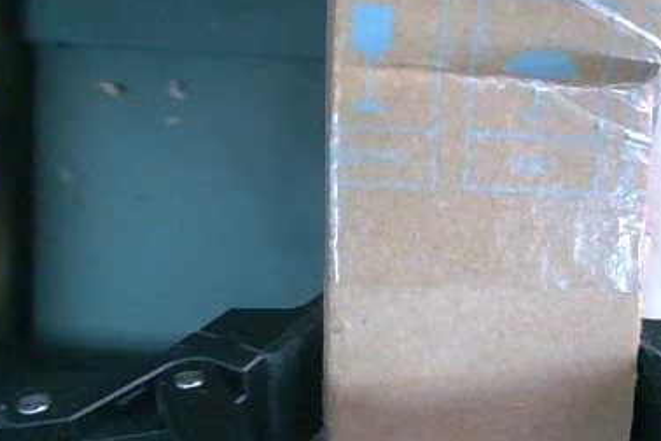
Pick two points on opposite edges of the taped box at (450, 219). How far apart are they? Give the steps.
True size ≈ 5.0 cm
Edge pixels: (331, 218), (642, 221)
Size in pixels = √((642 − 331)² + (221 − 218)²) = 311 px
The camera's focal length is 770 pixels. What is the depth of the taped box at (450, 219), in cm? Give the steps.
Distance from the camera = focal length × true size ÷ size in pixels = 770 × 5.0 ÷ 311 = 12.4 cm
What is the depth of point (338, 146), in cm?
11.8
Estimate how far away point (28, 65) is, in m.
0.392
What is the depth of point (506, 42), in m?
0.117
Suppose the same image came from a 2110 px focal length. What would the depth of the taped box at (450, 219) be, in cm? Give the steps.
Distance from the camera = focal length × true size ÷ size in pixels = 2110 × 5.0 ÷ 311 = 33.9 cm
